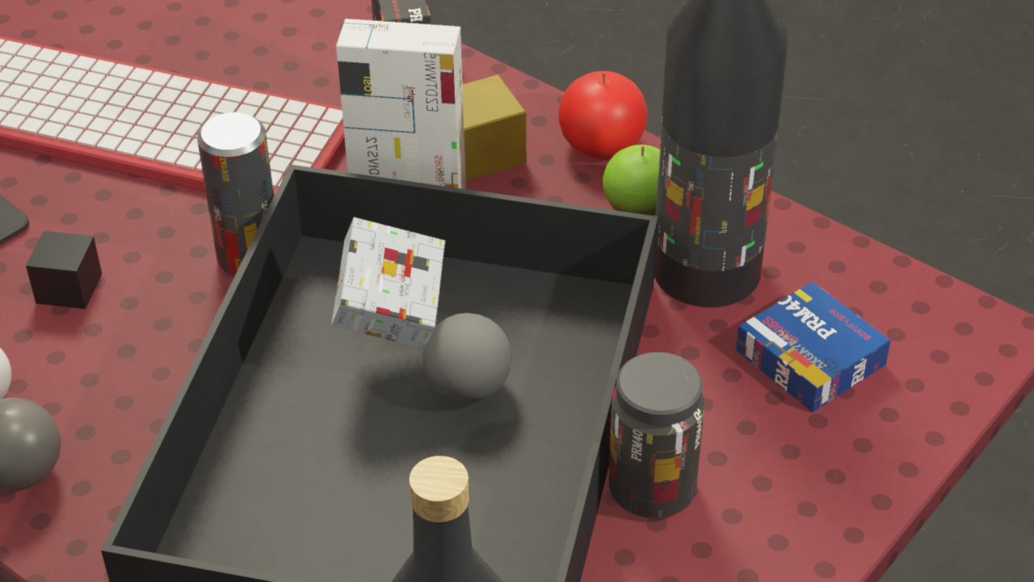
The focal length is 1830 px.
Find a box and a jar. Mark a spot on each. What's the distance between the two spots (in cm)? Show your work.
Box: at (388, 283), depth ≈ 134.6 cm
Jar: at (656, 435), depth ≈ 123.2 cm
Difference in the image plane ≈ 21.5 cm
Depth difference = 134.6 - 123.2 = 11.4 cm
Distance = √(difference in the image plane² + depth difference²) = √(21.5² + 11.4²) = 24.3 cm
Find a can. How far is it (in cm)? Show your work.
Pixel: (235, 183)
Edges: (227, 113), (249, 247)
Span in the image = √((249 - 227)² + (247 - 113)²) = 136 px
Actual span ≈ 10.9 cm
Depth = focal length × actual span / span in the image = 1830 × 10.9 / 136 = 146.7 cm
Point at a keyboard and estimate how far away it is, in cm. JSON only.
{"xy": [145, 115], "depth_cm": 161.0}
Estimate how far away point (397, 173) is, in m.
1.497
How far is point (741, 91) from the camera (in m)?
1.306
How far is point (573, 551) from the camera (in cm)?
119.0
